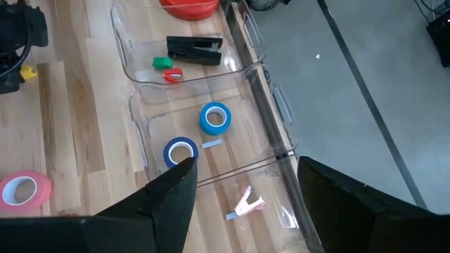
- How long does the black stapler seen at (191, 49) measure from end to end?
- 10.7 cm
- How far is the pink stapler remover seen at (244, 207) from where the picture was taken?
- 42.2 cm
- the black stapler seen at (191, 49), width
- 5.5 cm
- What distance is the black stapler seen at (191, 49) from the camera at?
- 48.1 cm
